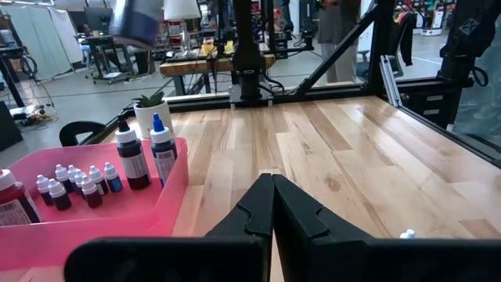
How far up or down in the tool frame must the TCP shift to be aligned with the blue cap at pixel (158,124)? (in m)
0.04 m down
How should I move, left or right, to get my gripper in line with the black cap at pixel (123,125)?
left
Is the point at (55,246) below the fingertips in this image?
yes
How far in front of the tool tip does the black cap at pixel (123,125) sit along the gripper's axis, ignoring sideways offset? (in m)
0.27 m
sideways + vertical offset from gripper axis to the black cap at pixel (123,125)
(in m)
0.21 m to the left, 0.05 m down
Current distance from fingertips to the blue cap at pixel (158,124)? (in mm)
305 mm
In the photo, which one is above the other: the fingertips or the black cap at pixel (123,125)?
the black cap at pixel (123,125)
